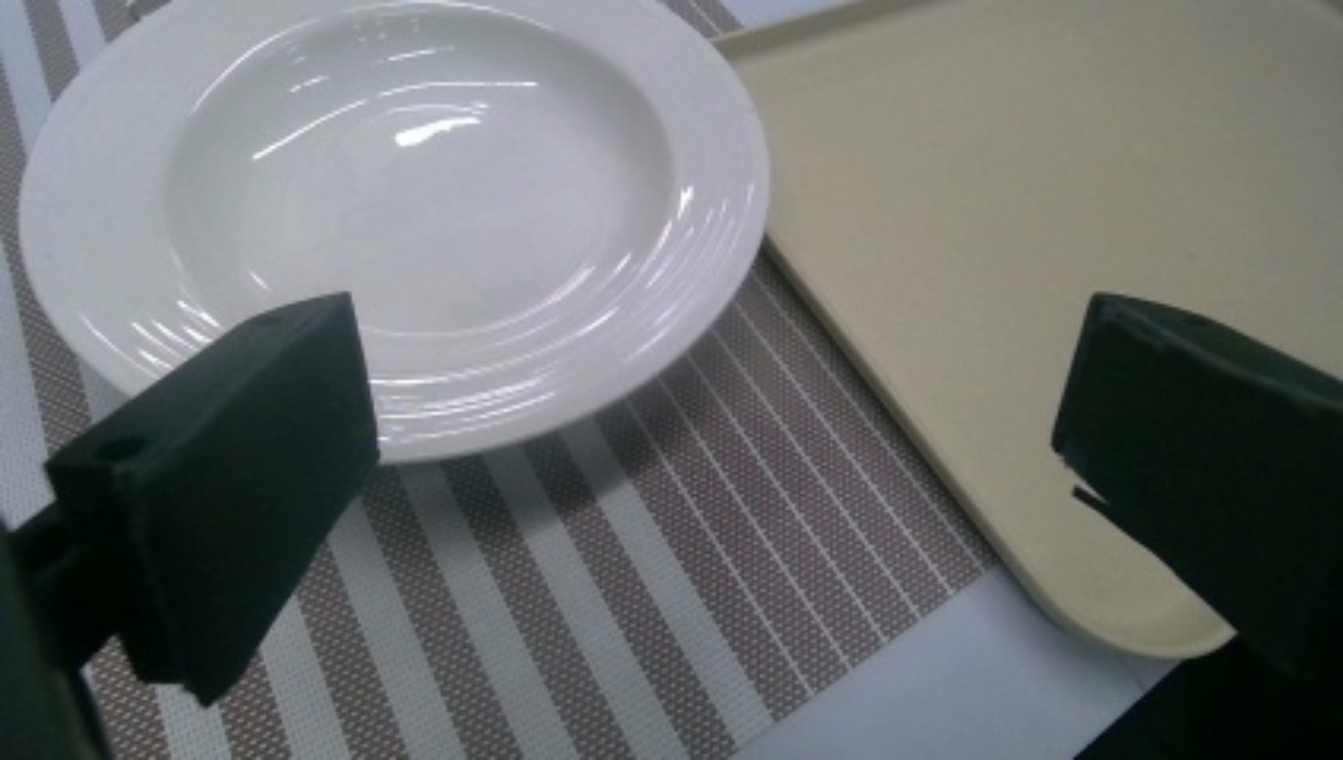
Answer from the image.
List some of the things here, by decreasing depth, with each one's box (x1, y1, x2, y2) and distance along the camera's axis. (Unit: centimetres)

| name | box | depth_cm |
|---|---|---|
| beige tray | [722, 0, 1343, 659] | 26.8 |
| white plate | [19, 0, 770, 462] | 23.4 |
| striped placemat | [0, 0, 995, 757] | 18.8 |

